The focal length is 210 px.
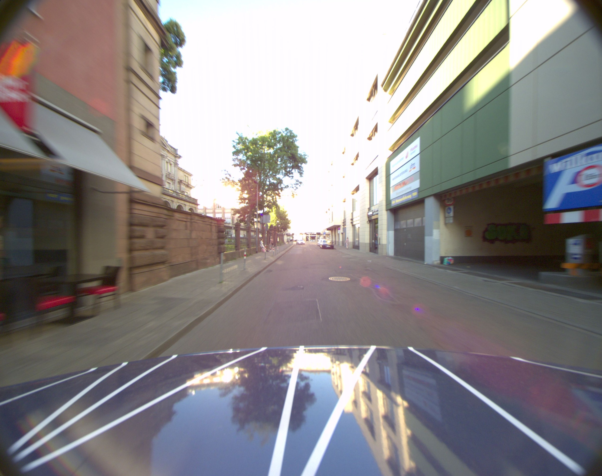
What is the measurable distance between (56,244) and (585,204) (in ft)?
41.5

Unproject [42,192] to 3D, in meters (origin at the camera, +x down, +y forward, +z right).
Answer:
(-0.85, 3.72, -4.57)

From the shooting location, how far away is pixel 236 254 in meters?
14.7

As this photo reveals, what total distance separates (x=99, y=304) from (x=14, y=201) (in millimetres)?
2729

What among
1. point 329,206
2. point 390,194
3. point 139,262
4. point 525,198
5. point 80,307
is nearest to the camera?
point 80,307

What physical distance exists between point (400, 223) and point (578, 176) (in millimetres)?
11294

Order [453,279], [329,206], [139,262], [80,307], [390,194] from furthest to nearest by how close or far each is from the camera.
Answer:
[329,206], [390,194], [453,279], [139,262], [80,307]

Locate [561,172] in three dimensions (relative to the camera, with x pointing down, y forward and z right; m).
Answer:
(-1.89, 5.93, 7.29)

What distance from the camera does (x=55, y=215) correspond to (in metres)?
4.52

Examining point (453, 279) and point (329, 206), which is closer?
point (453, 279)

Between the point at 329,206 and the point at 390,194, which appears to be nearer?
the point at 390,194

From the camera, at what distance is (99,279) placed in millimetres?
4291

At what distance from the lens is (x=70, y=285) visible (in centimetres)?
411

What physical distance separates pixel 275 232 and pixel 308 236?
4242cm

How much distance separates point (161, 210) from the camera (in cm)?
671

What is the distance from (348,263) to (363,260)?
2.91 metres

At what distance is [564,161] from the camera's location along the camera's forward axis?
5.88 m

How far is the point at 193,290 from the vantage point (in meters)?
6.60

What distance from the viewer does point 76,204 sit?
4204mm

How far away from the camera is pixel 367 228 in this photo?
23689 mm

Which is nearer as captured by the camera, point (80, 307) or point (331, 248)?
point (80, 307)

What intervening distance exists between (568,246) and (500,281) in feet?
6.84

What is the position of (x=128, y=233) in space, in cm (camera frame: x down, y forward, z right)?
(-17, 552, -453)
